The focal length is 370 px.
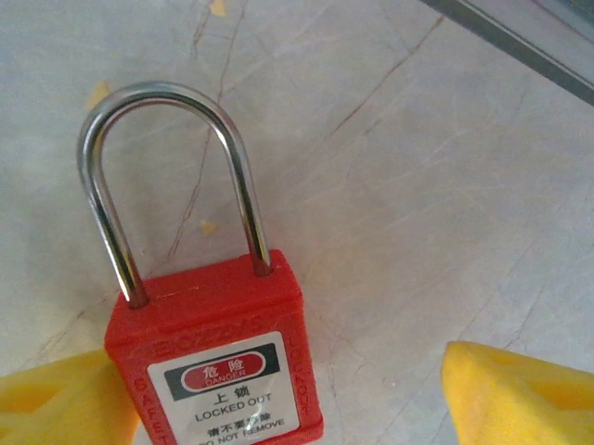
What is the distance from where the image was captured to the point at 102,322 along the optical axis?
0.088 m

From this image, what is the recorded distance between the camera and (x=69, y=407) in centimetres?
6.3

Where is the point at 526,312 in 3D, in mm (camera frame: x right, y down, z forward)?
(81, 31, 124)

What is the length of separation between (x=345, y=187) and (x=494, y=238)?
52 millimetres

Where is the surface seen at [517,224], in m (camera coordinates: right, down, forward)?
(0.068, 0.000, 0.109)

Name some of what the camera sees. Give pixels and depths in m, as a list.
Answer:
- red padlock [218, 357]: 0.075 m

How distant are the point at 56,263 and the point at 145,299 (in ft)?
0.074

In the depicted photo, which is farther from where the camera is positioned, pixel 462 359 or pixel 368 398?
pixel 368 398

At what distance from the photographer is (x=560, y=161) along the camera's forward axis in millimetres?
104

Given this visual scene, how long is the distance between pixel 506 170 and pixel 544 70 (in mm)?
26

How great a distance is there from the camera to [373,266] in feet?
0.333

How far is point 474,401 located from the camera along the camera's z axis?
0.079m

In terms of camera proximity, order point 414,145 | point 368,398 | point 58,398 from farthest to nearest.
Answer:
point 368,398 > point 414,145 > point 58,398

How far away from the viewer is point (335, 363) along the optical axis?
0.111 meters

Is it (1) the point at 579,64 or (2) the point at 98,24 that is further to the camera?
(1) the point at 579,64

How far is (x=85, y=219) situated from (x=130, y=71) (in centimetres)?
3.3

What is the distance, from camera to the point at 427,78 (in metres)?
0.086

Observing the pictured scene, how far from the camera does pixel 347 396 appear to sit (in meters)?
0.118
